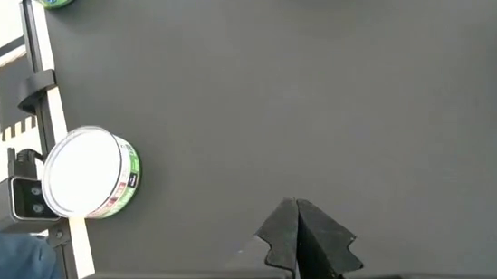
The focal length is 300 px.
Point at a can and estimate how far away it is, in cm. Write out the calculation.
Location: (90, 178)
Edges: (43, 172), (139, 172)
Apparent span = 139 - 43 = 96 px
Actual span ≈ 8.8 cm
Distance = focal length * actual span / apparent span = 300 * 8.8 / 96 = 27.5 cm
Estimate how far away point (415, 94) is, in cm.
24.9
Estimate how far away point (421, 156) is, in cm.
23.5
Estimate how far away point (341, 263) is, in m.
0.061
